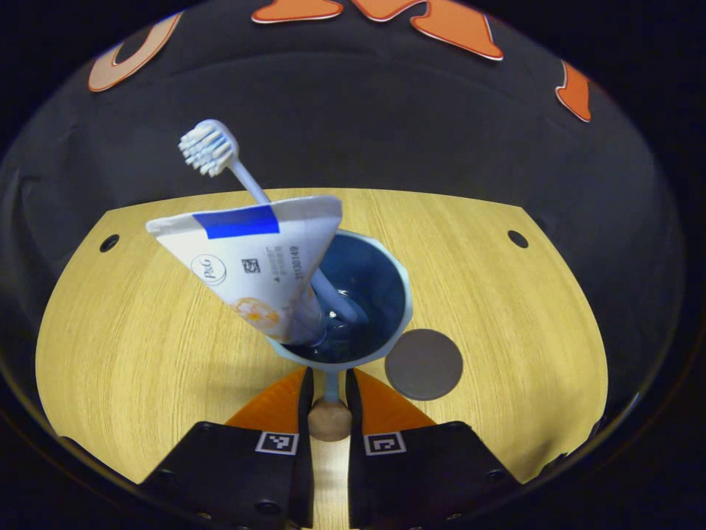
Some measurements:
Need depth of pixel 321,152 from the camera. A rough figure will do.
roughly 14 inches
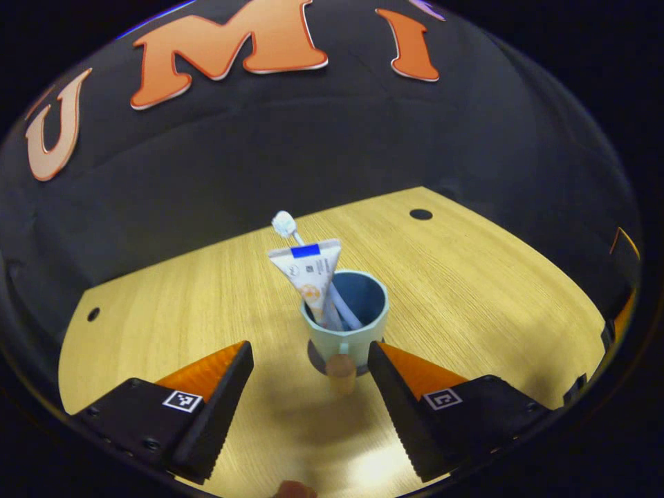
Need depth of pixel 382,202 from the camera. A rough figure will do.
roughly 21 inches
